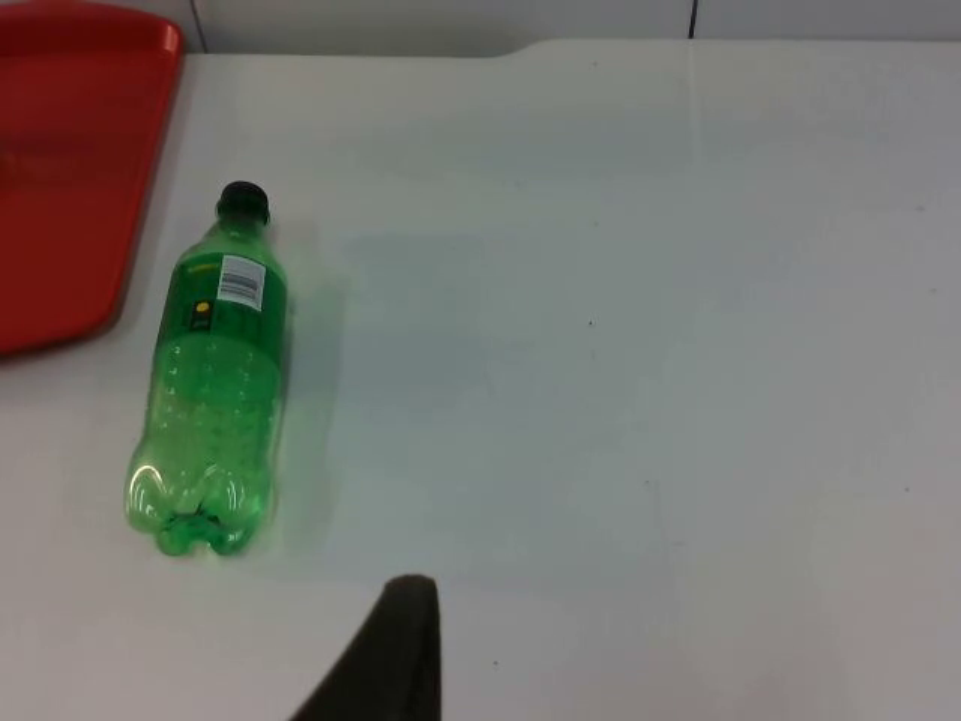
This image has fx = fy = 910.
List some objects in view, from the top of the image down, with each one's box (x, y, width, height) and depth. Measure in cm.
red plastic tray: [0, 2, 182, 351], 70.8 cm
green plastic bottle: [125, 182, 162, 372], 42.2 cm

